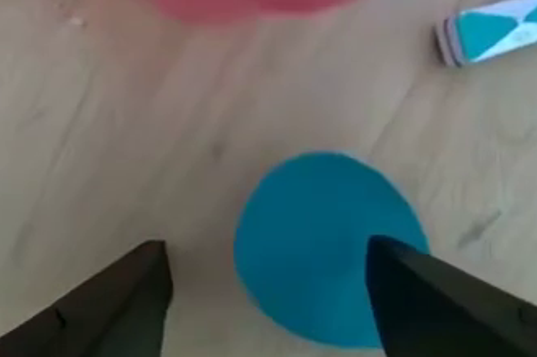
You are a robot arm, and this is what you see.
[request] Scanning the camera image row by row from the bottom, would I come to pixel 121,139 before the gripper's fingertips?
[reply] no
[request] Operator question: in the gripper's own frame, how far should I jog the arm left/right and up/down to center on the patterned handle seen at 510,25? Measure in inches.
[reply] 2.1 right, 1.8 up
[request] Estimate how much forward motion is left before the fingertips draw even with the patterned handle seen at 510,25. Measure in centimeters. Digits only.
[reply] 1.7
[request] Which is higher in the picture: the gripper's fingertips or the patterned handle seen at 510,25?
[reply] the patterned handle seen at 510,25
